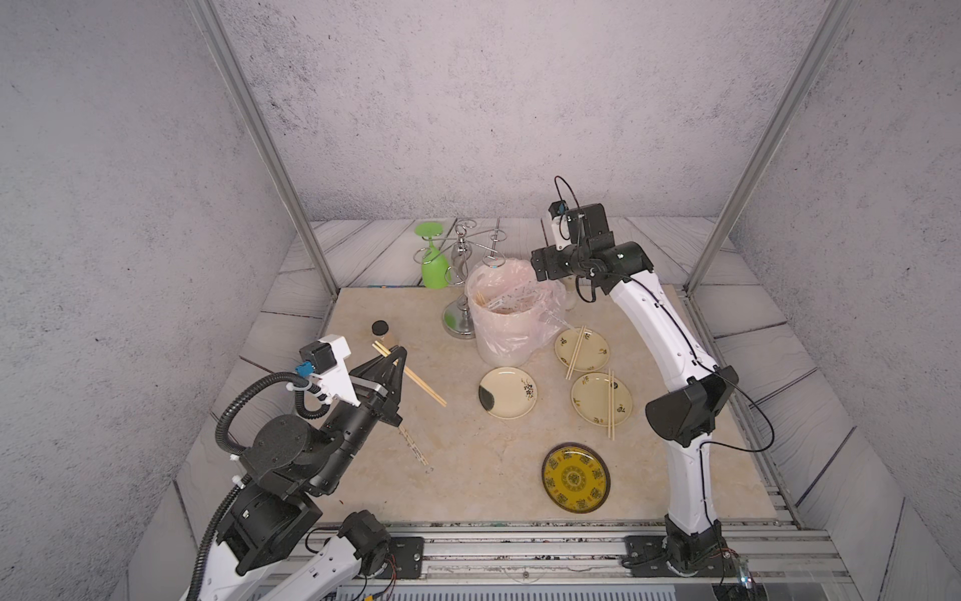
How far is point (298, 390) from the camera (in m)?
0.438
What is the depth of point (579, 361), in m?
1.038
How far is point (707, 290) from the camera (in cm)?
120.5
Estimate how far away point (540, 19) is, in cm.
73.8
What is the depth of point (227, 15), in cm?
72.8
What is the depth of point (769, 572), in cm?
73.7
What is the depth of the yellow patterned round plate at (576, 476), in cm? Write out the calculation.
Actual size ≈ 14.8 cm
Opposite edges: (553, 499), (599, 453)
Apparent size = √((599 - 553)² + (499 - 453)²) = 65 px
Focal length ≈ 380 px
Depth = focal length × actual size / apparent size = 380 × 14.8 / 65 = 86.5 cm
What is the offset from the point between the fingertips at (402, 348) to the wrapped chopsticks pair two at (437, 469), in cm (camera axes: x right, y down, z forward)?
0.7, 30.2, 30.9
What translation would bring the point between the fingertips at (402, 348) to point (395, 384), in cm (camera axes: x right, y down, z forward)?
-0.6, 4.9, -2.1
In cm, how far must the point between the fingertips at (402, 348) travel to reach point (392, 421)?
11.0
